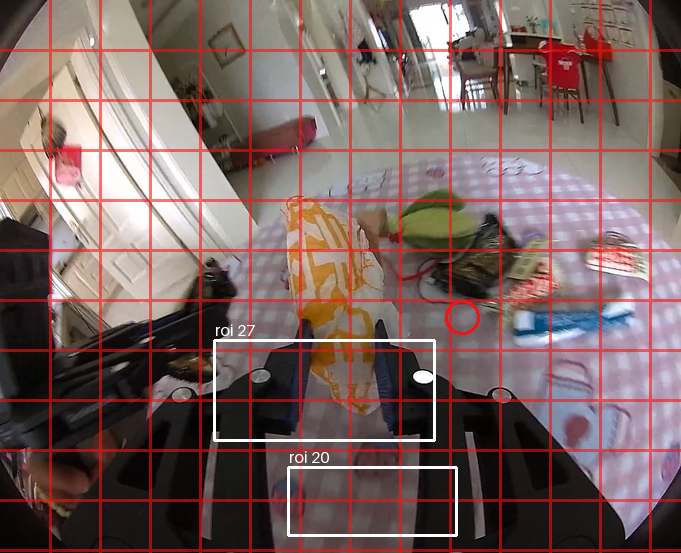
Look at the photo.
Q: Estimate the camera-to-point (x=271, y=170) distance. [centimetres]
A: 268.0 cm
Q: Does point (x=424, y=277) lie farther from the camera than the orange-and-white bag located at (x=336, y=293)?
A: yep
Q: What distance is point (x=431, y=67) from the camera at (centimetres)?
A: 366.6 cm
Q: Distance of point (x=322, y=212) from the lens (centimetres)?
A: 13.2 cm
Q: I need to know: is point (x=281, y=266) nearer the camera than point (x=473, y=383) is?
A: nope
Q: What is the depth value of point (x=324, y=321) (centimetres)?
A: 10.9 cm
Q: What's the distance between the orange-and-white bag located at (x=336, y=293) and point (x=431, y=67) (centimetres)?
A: 535.1 cm
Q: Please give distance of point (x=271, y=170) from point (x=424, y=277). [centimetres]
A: 281.4 cm
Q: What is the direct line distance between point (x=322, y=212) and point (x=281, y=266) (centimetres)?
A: 14.2 cm
